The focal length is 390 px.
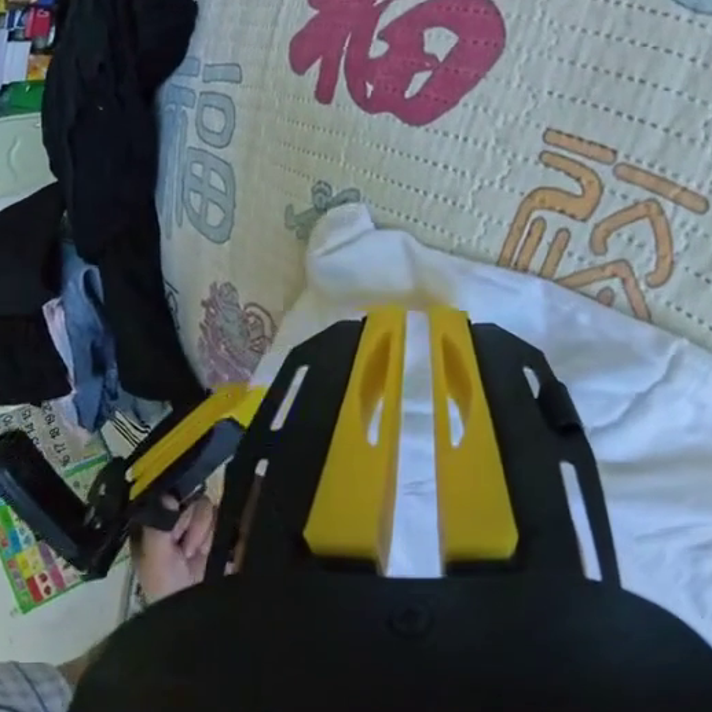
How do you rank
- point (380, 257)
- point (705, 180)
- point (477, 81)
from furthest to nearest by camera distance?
point (380, 257), point (477, 81), point (705, 180)

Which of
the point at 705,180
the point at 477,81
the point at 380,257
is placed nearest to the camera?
the point at 705,180

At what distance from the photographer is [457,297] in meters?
0.151

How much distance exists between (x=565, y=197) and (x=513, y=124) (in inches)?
1.28

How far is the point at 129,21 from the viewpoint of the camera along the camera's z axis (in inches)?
8.13

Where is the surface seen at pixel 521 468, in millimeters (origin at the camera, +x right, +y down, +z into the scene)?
(32, 22, 70)

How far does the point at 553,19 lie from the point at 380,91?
8.0 cm

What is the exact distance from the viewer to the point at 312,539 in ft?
0.212

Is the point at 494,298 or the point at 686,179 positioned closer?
the point at 686,179

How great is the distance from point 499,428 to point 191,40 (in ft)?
1.107

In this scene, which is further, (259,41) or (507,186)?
(259,41)

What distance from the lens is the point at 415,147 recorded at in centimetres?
14.4

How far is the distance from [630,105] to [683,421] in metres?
0.107

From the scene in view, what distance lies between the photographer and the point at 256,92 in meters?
0.197

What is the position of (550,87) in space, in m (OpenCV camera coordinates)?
(0.062, -0.089, 0.098)

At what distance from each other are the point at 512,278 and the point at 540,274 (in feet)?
0.036

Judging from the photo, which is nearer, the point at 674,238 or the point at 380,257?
the point at 674,238

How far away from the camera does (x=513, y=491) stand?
0.067m

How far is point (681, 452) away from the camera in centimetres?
10.5

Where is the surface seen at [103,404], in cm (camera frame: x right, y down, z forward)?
(-34.3, 7.0, 47.1)

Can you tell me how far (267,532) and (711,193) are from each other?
0.142 meters

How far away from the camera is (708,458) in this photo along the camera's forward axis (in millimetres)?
98

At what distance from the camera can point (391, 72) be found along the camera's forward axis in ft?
0.450
